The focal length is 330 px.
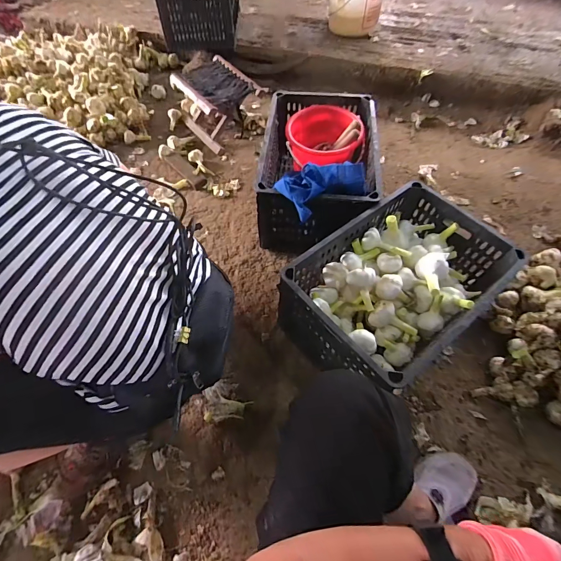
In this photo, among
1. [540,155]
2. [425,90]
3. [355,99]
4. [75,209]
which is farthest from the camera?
[425,90]

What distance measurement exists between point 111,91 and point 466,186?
136.9 centimetres

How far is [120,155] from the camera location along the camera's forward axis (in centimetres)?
122.2

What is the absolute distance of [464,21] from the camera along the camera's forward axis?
1.514 meters

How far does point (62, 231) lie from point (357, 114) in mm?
875

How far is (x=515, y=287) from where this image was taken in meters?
0.876

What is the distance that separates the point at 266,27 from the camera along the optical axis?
149.4 centimetres

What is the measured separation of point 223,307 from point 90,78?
4.145ft

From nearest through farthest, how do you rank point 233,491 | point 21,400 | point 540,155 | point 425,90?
point 21,400
point 233,491
point 540,155
point 425,90

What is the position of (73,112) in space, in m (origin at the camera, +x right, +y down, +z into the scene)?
(-0.786, -0.635, 1.215)

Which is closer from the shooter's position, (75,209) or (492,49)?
(75,209)

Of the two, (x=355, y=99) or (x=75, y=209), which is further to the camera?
(x=355, y=99)

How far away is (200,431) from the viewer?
2.415ft

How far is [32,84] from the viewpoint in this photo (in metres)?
1.296

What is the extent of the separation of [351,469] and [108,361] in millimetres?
364

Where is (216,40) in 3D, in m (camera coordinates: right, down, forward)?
(-0.279, -1.031, 1.391)

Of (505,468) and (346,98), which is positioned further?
(346,98)

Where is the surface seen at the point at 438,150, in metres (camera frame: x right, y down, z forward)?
(0.576, -0.478, 1.226)

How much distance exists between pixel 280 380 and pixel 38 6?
2348mm

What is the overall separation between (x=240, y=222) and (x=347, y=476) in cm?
79.3

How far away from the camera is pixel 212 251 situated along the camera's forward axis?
97.2 cm

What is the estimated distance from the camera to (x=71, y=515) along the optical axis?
67.6 centimetres

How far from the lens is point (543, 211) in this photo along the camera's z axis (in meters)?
1.095
